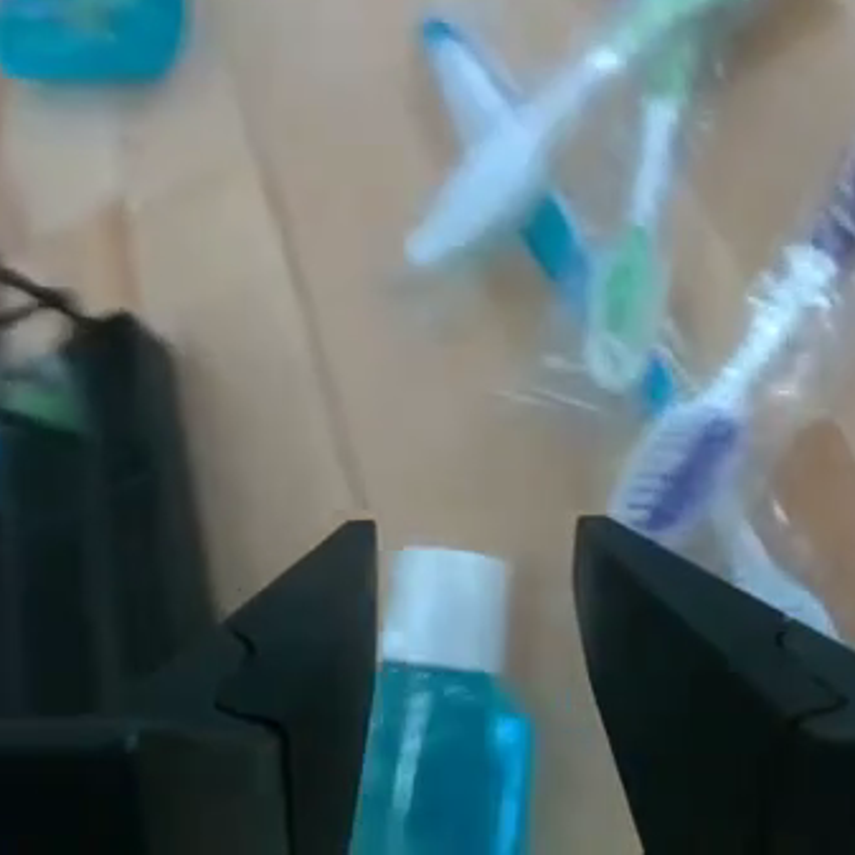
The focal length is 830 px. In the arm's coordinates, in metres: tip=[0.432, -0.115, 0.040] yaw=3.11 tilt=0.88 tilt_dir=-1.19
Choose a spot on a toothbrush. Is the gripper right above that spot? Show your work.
Toothbrush: pixel (688, 452)
Spot straight below the gripper: (576, 608)
Offset right in the image ≈ 0.023 m
Offset up in the image ≈ 0.023 m
Image right, in the arm's axes = (cos(yaw), sin(yaw)) = (cos(3.11), sin(3.11)) = (-1.000, 0.032)
Image up, in the arm's axes = (-sin(yaw), cos(yaw)) = (-0.032, -1.000)
Move = offset right × image right + offset up × image up = 0.023 × (-1.000, 0.032) + 0.023 × (-0.032, -1.000) = (-0.024, -0.022) m
Target = tip + move = (0.432, -0.115) + (-0.024, -0.022) = (0.408, -0.137) m
Length of the move = √((-0.024)² + (-0.022)²) = 0.033 m
Lined up (within 0.02 m)? 0.033 ≥ 0.02, so no
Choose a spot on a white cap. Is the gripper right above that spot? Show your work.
White cap: pixel (450, 584)
Spot straight below the gripper: (576, 608)
Offset right in the image ≈ -0.016 m
Offset up in the image ≈ 0.001 m
Image right, in the arm's axes = (cos(yaw), sin(yaw)) = (cos(3.11), sin(3.11)) = (-1.000, 0.032)
Image up, in the arm's axes = (-sin(yaw), cos(yaw)) = (-0.032, -1.000)
Move = offset right × image right + offset up × image up = -0.016 × (-1.000, 0.032) + 0.001 × (-0.032, -1.000) = (0.016, -0.002) m
Target = tip + move = (0.432, -0.115) + (0.016, -0.002) = (0.448, -0.117) m
Length of the move = √(0.016² + (-0.002)²) = 0.016 m
Lined up (within 0.02 m)? 0.016 < 0.02, so yes
